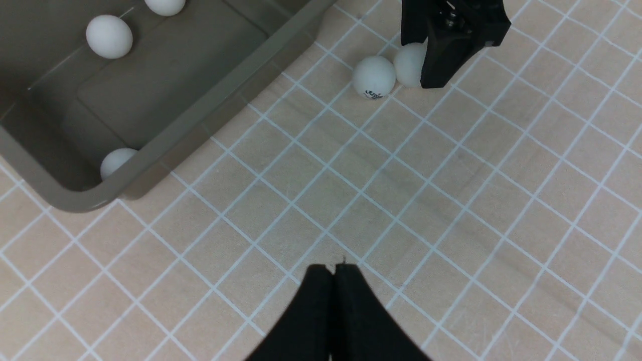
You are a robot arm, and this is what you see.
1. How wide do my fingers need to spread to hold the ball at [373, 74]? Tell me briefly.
Roughly 3.8 centimetres.
